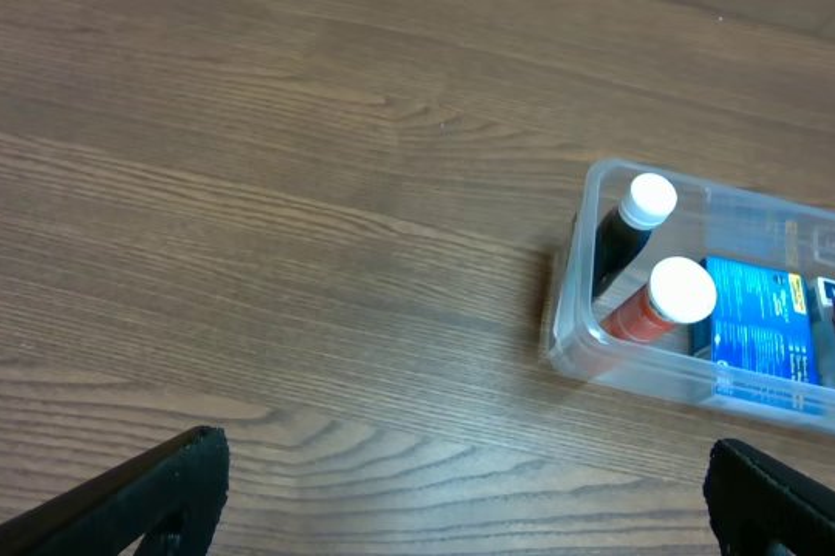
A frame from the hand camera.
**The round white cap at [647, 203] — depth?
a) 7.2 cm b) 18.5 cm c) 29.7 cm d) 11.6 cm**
c

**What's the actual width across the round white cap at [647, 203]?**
2.6 cm.

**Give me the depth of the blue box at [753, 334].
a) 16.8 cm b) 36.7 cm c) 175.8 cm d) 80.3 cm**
b

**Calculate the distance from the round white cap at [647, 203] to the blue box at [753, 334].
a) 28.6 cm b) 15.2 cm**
b

